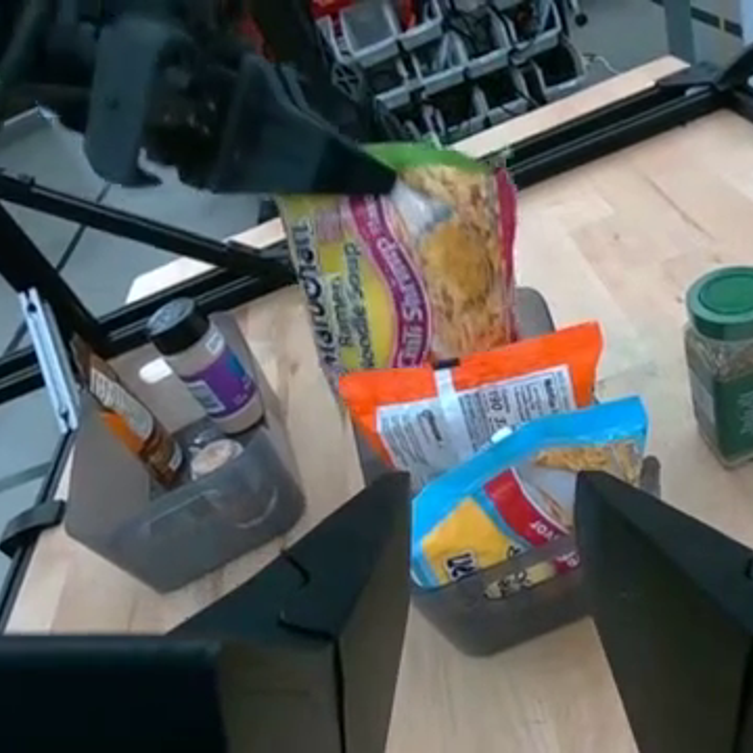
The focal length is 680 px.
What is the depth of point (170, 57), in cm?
23.0
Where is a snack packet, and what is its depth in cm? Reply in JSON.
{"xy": [429, 411], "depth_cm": 31.8}
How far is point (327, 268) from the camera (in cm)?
33.1
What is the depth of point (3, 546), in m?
0.571
